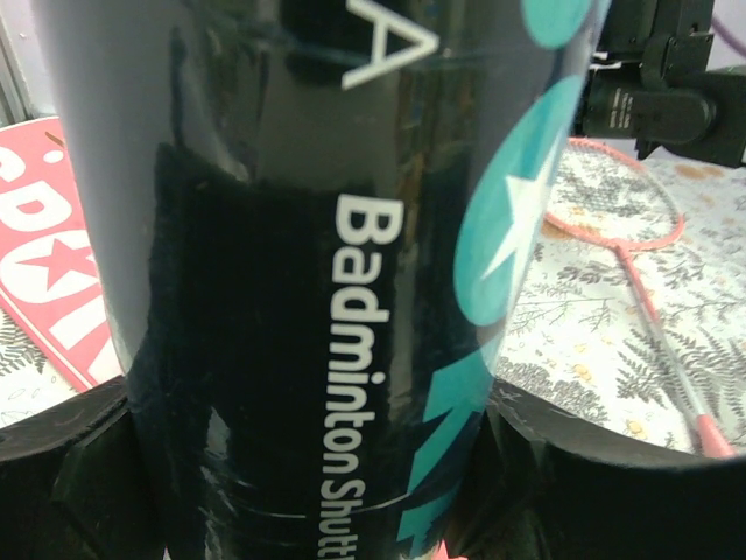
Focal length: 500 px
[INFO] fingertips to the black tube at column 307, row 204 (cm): 10
